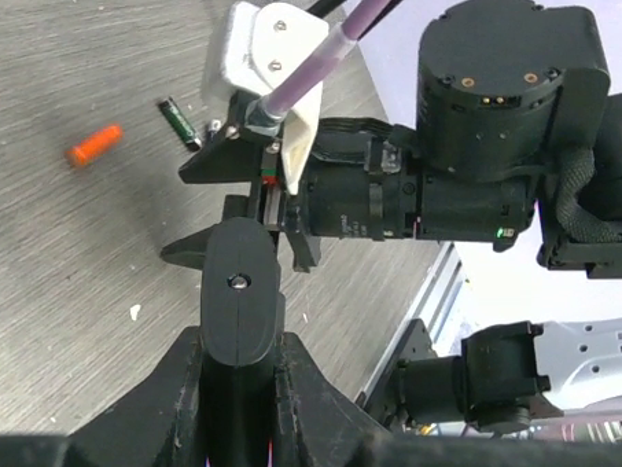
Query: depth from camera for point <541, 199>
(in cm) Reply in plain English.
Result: The range from the camera to point <541, 199> is 30.5 cm.
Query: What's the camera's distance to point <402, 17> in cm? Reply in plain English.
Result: The range from the camera to point <402, 17> is 74.8 cm.
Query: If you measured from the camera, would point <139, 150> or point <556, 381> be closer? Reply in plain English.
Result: Between point <139, 150> and point <556, 381>, the one that comes first in depth is point <139, 150>.
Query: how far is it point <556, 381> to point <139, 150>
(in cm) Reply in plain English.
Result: The distance of point <556, 381> from point <139, 150> is about 36.8 cm.
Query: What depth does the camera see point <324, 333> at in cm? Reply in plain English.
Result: Seen from the camera, point <324, 333> lies at a depth of 52.1 cm.
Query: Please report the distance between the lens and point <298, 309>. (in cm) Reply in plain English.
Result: The camera sees point <298, 309> at a depth of 49.7 cm.
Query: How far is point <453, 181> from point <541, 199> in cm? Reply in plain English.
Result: Going straight from point <453, 181> to point <541, 199> covers 4.7 cm.
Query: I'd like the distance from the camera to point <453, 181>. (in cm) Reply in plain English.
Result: Measured from the camera, point <453, 181> is 29.4 cm away.
